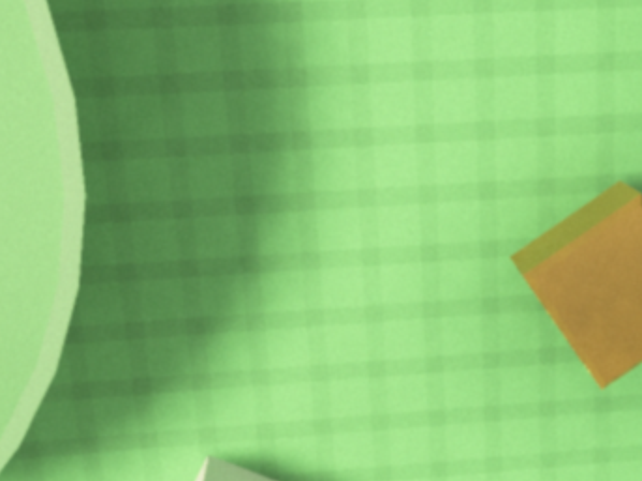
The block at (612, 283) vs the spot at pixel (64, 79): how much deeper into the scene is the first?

44mm

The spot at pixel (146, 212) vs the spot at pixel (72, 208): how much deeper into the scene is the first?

54mm

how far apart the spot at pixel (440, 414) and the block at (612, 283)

50mm

